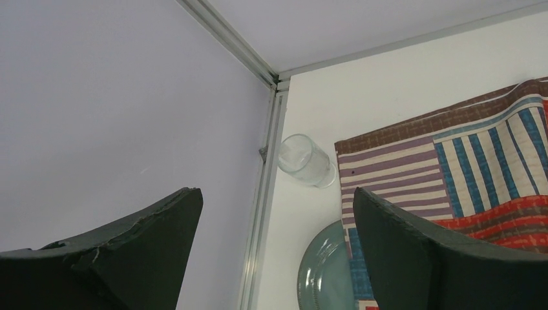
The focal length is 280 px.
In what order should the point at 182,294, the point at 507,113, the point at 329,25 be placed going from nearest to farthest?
the point at 507,113, the point at 182,294, the point at 329,25

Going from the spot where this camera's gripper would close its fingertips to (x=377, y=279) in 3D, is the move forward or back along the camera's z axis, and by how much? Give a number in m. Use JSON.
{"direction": "back", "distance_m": 0.036}

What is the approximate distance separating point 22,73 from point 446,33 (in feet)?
2.093

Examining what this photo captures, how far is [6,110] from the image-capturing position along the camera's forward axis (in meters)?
0.321

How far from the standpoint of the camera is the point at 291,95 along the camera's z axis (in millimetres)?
650

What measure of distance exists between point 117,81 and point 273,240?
1.252ft

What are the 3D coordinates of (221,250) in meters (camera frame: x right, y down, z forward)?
(-0.116, 0.194, 0.580)

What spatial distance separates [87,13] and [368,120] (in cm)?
47.6

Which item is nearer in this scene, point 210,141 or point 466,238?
point 466,238

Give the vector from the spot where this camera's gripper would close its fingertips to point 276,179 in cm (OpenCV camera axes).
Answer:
(-0.1, 2.8, 43.8)

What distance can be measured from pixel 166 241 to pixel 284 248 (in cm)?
44.2

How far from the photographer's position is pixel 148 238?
0.301 ft

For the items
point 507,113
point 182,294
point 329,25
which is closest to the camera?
point 507,113

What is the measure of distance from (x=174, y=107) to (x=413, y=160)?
1.375 feet

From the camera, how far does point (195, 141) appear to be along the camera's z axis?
538 mm

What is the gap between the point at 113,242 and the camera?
7.5 cm

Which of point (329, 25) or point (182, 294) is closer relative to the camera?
point (182, 294)

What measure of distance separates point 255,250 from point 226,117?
0.938 ft

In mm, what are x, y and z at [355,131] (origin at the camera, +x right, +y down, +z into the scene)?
(145, -49, 526)

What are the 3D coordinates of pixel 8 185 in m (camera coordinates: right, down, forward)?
(-0.310, 0.032, 0.319)

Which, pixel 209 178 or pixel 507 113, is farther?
pixel 209 178

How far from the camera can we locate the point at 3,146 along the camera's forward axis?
31.7 centimetres

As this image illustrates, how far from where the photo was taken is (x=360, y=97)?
0.545 metres

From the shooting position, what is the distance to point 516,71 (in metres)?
0.411

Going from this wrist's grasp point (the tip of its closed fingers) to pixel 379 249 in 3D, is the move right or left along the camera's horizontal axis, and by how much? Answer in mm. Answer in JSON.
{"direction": "right", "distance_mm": 41}

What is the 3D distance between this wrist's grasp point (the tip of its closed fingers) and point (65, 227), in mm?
354

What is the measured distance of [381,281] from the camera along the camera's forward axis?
0.356ft
